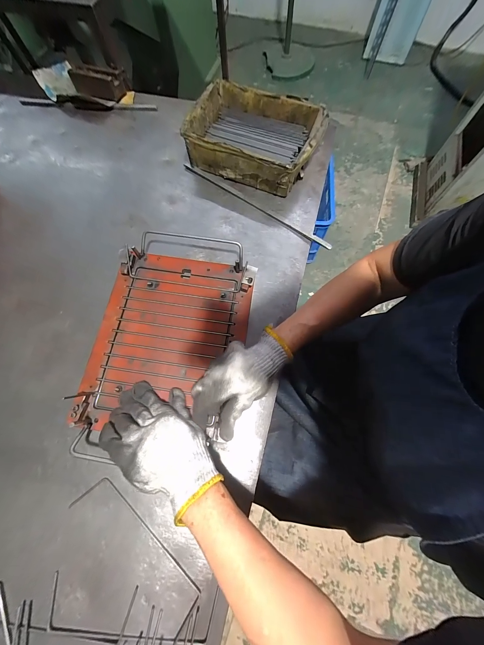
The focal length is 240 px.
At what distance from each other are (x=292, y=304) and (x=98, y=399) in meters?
0.35

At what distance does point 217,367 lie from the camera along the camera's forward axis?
12.45 inches

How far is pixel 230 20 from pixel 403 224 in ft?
5.56

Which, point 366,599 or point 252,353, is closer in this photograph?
point 252,353

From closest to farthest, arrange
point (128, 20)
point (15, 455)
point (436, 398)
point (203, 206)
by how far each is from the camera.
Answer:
1. point (436, 398)
2. point (15, 455)
3. point (203, 206)
4. point (128, 20)

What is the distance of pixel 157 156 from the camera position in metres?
0.55

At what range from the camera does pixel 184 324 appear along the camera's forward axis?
0.41 m

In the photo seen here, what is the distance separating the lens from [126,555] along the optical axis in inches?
12.70

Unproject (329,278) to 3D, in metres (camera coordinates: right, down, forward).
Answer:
(0.443, -0.226, 1.232)

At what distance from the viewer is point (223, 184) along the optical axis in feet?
1.66

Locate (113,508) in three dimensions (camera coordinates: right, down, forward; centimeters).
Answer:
(-17.8, 25.8, 33.8)

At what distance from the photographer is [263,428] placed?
14.89 inches

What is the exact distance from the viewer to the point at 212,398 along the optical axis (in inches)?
11.77

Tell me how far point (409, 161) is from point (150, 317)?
5.859 feet

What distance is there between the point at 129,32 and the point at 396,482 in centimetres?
212.1

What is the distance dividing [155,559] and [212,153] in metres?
0.66

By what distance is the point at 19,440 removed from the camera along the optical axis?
0.36 m

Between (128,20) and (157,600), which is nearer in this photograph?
(157,600)

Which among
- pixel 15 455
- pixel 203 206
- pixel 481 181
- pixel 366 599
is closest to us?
pixel 15 455

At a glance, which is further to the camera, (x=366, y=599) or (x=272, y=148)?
(x=366, y=599)

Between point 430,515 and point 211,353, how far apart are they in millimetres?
302

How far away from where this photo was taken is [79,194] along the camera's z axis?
0.51 m

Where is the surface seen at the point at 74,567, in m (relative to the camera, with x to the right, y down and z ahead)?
(-0.220, 0.321, 0.318)
